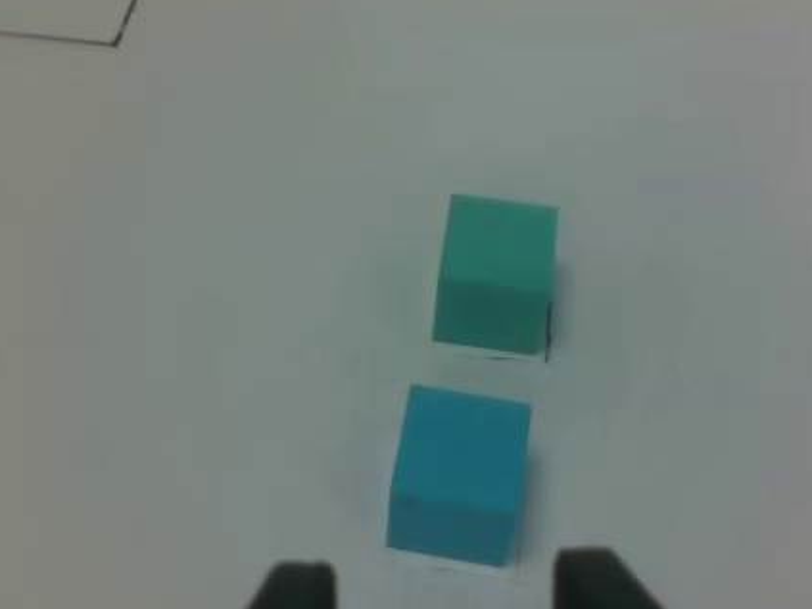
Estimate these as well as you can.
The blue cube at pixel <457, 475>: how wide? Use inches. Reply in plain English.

The blue cube at pixel <457, 475> has a width of 1.6 inches.

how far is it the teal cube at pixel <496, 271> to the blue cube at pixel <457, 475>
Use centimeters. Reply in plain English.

Straight-line distance, the teal cube at pixel <496, 271> to the blue cube at pixel <457, 475>: 8.4 centimeters.

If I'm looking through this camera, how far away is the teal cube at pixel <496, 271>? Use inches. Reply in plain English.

The depth of the teal cube at pixel <496, 271> is 16.3 inches.

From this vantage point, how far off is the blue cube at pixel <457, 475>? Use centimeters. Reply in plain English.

The blue cube at pixel <457, 475> is at a depth of 36.3 centimeters.

